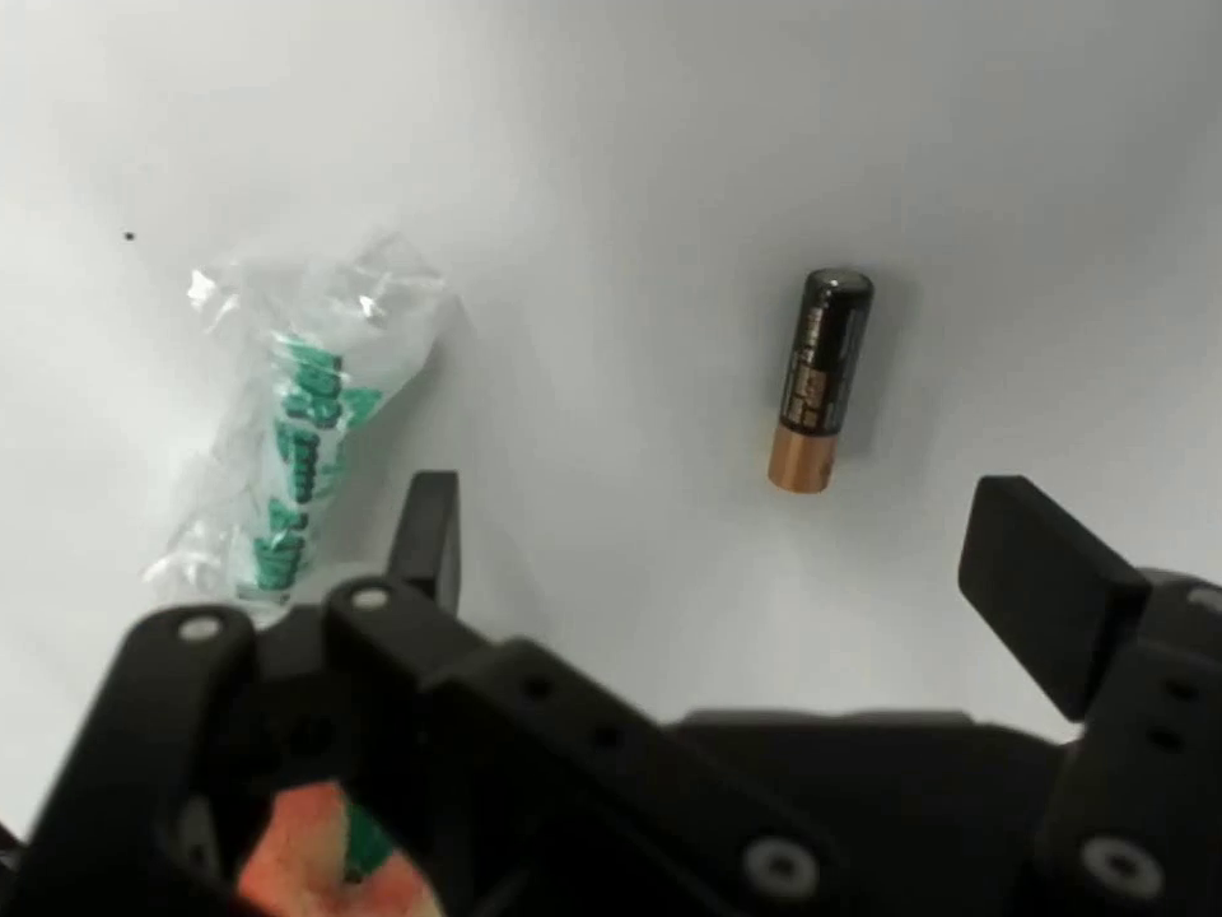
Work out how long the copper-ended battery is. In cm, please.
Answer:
5.0
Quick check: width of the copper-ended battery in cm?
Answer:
1.4
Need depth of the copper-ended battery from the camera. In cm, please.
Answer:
18.9
